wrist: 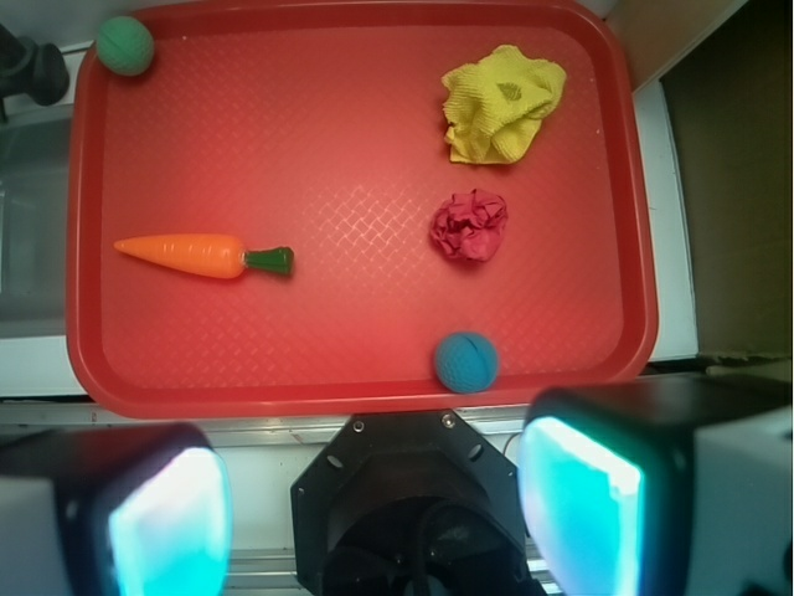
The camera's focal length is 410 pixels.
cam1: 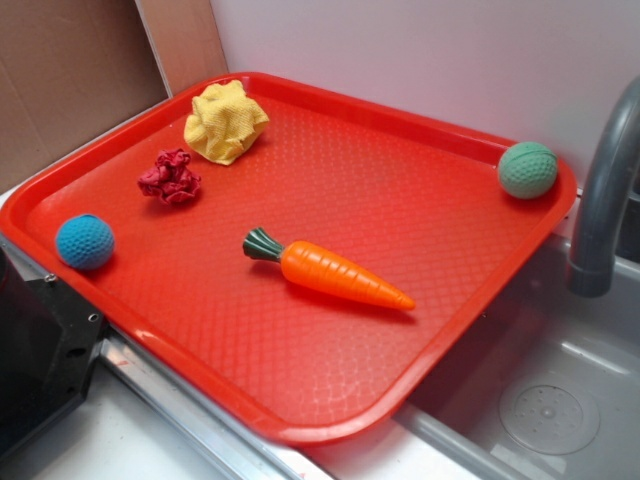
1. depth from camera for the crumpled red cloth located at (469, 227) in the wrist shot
265 millimeters
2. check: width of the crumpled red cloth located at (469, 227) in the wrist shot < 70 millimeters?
yes
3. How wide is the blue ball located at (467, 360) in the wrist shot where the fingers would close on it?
40 millimeters
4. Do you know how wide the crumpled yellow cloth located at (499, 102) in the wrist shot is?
78 millimeters
